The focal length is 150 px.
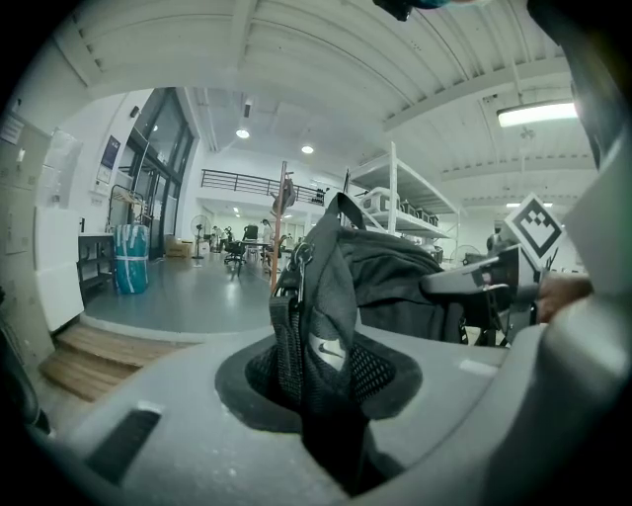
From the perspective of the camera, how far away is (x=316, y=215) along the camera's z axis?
753.7cm

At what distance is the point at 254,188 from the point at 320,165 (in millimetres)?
3688

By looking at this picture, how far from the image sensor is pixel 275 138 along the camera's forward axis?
218.50 inches

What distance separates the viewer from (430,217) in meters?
1.525

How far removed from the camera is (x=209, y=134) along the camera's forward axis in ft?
13.254

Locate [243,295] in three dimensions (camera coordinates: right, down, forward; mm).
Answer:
(-1115, 695, 2112)

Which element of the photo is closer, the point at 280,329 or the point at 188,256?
the point at 280,329

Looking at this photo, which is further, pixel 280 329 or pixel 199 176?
pixel 199 176

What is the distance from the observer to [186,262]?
11.168 feet

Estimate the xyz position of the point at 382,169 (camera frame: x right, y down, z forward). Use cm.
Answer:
(59.8, -72.2, 117.2)

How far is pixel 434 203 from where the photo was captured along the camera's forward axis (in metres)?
1.598

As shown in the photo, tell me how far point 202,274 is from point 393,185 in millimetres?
3640

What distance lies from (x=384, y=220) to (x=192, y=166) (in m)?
6.293

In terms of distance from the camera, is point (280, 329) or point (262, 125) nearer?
point (280, 329)

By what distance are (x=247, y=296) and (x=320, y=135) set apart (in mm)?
6430

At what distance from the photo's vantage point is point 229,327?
1267mm

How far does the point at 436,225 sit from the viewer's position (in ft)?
5.393

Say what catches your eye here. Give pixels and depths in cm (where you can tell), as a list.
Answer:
- padded mesh shoulder strap (319, 357)
- coat rack (276, 237): 100.0 cm
